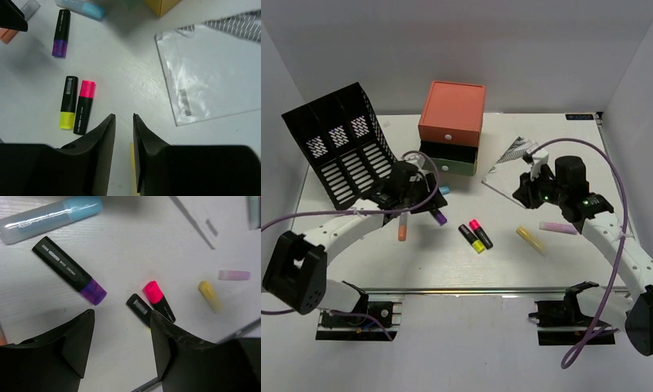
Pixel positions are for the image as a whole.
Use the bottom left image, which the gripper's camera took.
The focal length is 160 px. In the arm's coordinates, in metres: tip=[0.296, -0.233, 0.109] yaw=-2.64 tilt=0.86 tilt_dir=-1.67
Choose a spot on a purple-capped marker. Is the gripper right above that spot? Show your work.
Purple-capped marker: pixel (69, 270)
Where the gripper would land: (90, 297)
Error right in the image ≈ -0.026 m
Error up in the image ≈ 0.036 m
Image right, in the arm's axes = (cos(yaw), sin(yaw)) = (cos(-2.64), sin(-2.64)) = (-0.877, -0.481)
Image up, in the arm's axes = (-sin(yaw), cos(yaw)) = (0.481, -0.877)
Move = error right × image right + error up × image up = -0.026 × (-0.877, -0.481) + 0.036 × (0.481, -0.877) = (0.040, -0.019) m
Target = tip + move = (0.296, -0.233) + (0.040, -0.019) = (0.336, -0.252) m
Distance to move = √(0.040² + (-0.019)²) = 0.044 m
Lined up (within 0.02 m)? 0.044 ≥ 0.02, so no
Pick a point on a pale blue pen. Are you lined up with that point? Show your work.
Pale blue pen: pixel (49, 218)
Where the gripper would land: (90, 297)
Error right in the image ≈ -0.043 m
Error up in the image ≈ 0.093 m
Image right, in the arm's axes = (cos(yaw), sin(yaw)) = (cos(-2.64), sin(-2.64)) = (-0.877, -0.481)
Image up, in the arm's axes = (-sin(yaw), cos(yaw)) = (0.481, -0.877)
Move = error right × image right + error up × image up = -0.043 × (-0.877, -0.481) + 0.093 × (0.481, -0.877) = (0.082, -0.061) m
Target = tip + move = (0.296, -0.233) + (0.082, -0.061) = (0.378, -0.294) m
Distance to move = √(0.082² + (-0.061)²) = 0.102 m
Lined up (within 0.02 m)? 0.102 ≥ 0.02, so no
